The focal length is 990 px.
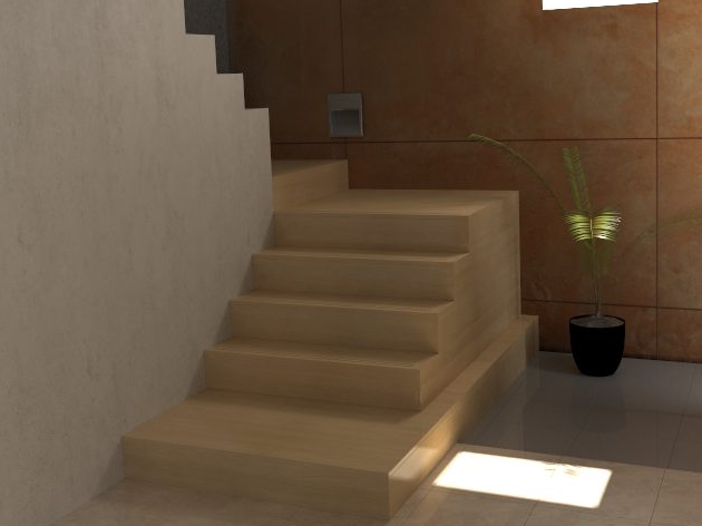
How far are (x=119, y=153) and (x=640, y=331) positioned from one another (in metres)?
3.09

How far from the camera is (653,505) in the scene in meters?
3.67

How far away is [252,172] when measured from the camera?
194 inches

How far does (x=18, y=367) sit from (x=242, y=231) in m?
1.63

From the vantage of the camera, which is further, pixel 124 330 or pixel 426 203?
pixel 426 203

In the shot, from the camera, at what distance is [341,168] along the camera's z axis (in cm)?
593

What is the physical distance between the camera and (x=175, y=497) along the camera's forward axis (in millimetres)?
3846

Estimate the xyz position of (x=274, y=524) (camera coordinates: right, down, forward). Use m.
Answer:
(-0.28, 0.93, 3.60)

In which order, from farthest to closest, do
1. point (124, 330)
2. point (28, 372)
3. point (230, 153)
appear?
point (230, 153) → point (124, 330) → point (28, 372)

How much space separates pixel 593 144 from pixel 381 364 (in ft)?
6.55

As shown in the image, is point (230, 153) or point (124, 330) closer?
point (124, 330)

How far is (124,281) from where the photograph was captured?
13.0 feet

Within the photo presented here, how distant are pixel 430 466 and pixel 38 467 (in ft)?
4.94

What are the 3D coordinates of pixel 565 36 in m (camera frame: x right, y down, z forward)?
(1.17, -1.24, 5.37)

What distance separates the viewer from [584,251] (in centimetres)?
555

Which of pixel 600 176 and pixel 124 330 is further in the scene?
pixel 600 176

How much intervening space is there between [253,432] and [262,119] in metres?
1.72

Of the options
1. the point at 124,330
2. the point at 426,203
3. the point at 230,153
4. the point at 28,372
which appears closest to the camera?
the point at 28,372

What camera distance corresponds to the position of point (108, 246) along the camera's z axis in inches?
152

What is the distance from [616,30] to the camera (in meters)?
5.26

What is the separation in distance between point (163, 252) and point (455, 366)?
144 cm

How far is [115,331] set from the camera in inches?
155

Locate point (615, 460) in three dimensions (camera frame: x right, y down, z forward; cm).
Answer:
(108, 81, 415)
